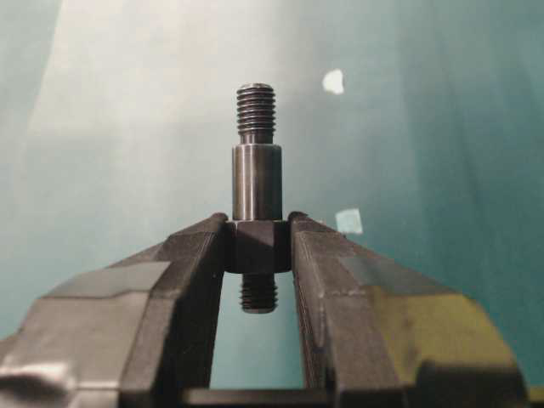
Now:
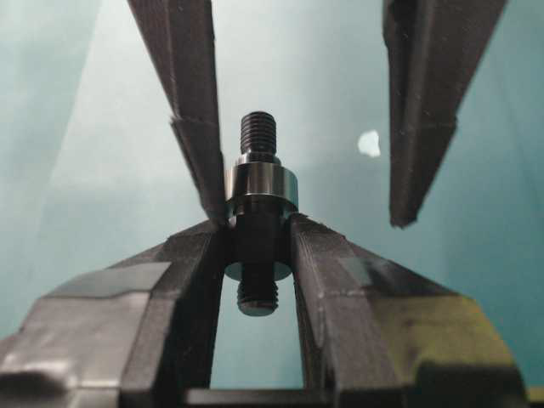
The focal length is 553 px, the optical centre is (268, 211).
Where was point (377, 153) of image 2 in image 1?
[341, 91]
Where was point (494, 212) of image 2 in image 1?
[449, 143]
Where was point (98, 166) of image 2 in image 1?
[75, 111]
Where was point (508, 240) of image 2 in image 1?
[461, 167]
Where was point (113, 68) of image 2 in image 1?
[85, 15]
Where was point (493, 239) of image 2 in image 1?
[447, 167]
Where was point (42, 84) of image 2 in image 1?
[17, 33]
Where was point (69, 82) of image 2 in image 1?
[42, 30]
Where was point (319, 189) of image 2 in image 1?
[286, 126]
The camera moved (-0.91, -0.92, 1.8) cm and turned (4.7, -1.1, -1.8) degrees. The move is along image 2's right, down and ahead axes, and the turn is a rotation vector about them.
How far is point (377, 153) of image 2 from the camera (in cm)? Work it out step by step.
Match in image 1: (341, 91)
Lens distortion: small
Corrected for the turn = (341, 91) rotated by (-4.7, 1.1, 1.8) degrees = (354, 140)
Shift in x = 354 - 377 = -23 px
Pixels from centre = 354 - 268 = 86 px
Depth = (focal length * move right - pixels from centre * move ahead) / shift = (553 * (-0.91) - 86 * 1.8) / (-23) = (-503.23 - 154.8) / (-23) = -658.03 / (-23) = 28.6 cm
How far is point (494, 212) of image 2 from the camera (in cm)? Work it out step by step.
Match in image 1: (449, 143)
Lens distortion: small
Corrected for the turn = (449, 143) rotated by (-4.7, 1.1, 1.8) degrees = (461, 194)
Shift in x = 461 - 494 = -33 px
Pixels from centre = 461 - 268 = 193 px
Depth = (focal length * move right - pixels from centre * move ahead) / shift = (553 * (-0.91) - 193 * 1.8) / (-33) = (-503.23 - 347.4) / (-33) = -850.63 / (-33) = 25.8 cm
